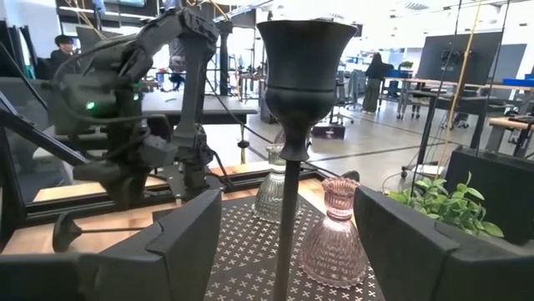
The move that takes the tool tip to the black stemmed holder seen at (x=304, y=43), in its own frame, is 0.2 cm right, 5.8 cm up and 0.9 cm back.
